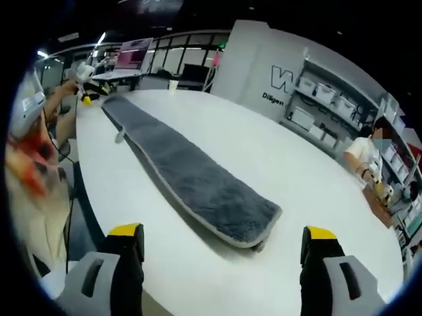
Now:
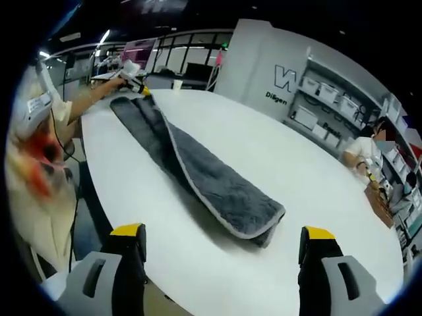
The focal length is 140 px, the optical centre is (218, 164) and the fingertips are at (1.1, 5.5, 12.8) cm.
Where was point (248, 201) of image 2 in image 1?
[244, 203]
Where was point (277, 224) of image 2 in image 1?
[273, 225]
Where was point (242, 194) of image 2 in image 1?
[237, 196]
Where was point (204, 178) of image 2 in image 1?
[196, 180]
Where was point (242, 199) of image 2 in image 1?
[237, 201]
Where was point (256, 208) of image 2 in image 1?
[253, 210]
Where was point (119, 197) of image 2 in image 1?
[109, 199]
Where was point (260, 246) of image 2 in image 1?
[255, 250]
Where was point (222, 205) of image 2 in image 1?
[217, 207]
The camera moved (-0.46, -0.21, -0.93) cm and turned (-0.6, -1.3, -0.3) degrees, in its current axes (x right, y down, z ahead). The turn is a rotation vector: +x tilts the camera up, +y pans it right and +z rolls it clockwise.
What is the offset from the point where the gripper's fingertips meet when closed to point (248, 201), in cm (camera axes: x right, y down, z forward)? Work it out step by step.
Same point in image 1: (244, 203)
Lens distortion: small
Corrected for the turn = (244, 203) rotated by (0.6, 1.3, 0.3) degrees = (247, 202)
Disparity in x = 247 - 248 = -1 px, too small to triangulate
Estimated depth ≈ 20.5 cm
Right of the camera ≈ 4.6 cm
Down from the camera ≈ 5.8 cm
From the fingertips = (right, down, depth) - fingertips = (4.6, 5.8, 20.5) - (1.1, 5.5, 12.8) = (3.5, 0.3, 7.7) cm
Between the fingers? no
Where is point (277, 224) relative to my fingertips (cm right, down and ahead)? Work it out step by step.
Same point in image 1: (273, 225)
Lens distortion: too large to triangulate
Estimated depth ≈ 20.9 cm
Right of the camera ≈ 10.2 cm
Down from the camera ≈ 10.3 cm
From the fingertips = (right, down, depth) - fingertips = (10.2, 10.3, 20.9) - (1.1, 5.5, 12.8) = (9.1, 4.8, 8.1) cm
Between the fingers? no
